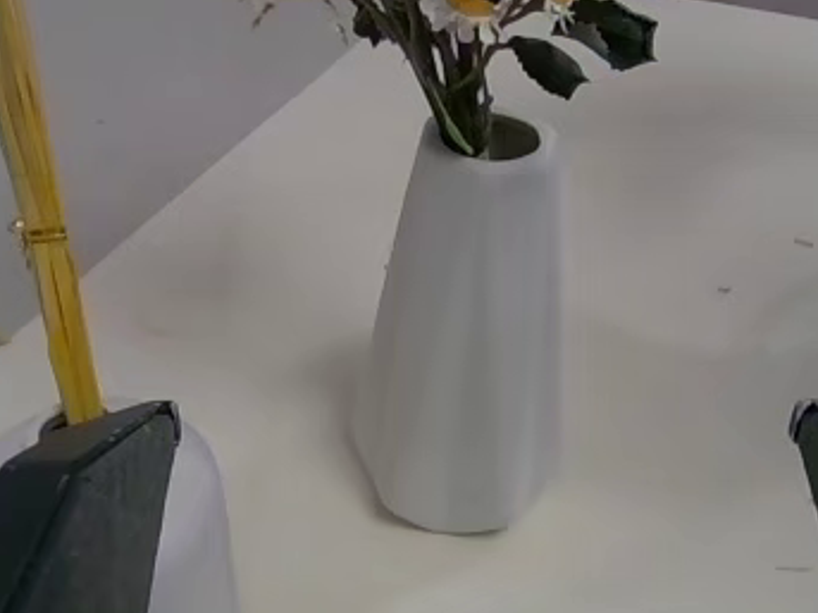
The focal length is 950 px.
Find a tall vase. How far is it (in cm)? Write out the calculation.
Pixel: (454, 423)
Endpoints: (376, 323), (560, 325)
Apparent size = sqrt((560 - 376)^2 + (325 - 323)^2) = 184 px
Physical size ≈ 5.9 cm
Depth = focal length * physical size / apparent size = 950 * 5.9 / 184 = 30.5 cm
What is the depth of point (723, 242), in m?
0.487
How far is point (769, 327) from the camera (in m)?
0.435
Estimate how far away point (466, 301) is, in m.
0.280
